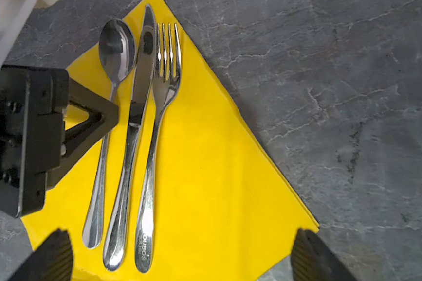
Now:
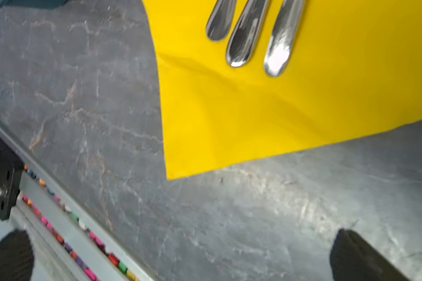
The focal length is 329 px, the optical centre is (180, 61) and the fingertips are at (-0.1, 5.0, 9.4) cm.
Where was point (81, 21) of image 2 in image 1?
out of view
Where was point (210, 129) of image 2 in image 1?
out of view
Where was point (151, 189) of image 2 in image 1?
out of view
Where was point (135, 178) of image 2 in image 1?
out of view
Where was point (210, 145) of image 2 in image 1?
out of view
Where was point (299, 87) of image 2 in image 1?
[164, 277]
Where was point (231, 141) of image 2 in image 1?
out of view
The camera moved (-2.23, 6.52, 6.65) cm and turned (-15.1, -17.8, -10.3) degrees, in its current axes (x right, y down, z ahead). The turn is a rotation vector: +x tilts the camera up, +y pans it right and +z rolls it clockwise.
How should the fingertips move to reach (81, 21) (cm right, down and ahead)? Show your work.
Match in image 1: out of view, so can't triangulate
Estimated depth ≈ 31.2 cm
Right of the camera ≈ -9.5 cm
Down from the camera ≈ -3.5 cm
Offset = (right, down, depth) - fingertips = (-9.5, -3.5, 31.2) - (-0.1, 5.0, 9.4) = (-9.4, -8.5, 21.8) cm
Would the fingertips close on that exact spot? no
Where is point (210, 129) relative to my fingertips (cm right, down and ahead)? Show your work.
Match in image 1: out of view, so can't triangulate
Estimated depth ≈ 20.4 cm
Right of the camera ≈ 1.8 cm
Down from the camera ≈ 3.9 cm
Offset = (right, down, depth) - fingertips = (1.8, 3.9, 20.4) - (-0.1, 5.0, 9.4) = (1.9, -1.1, 11.0) cm
Would the fingertips close on that exact spot? no
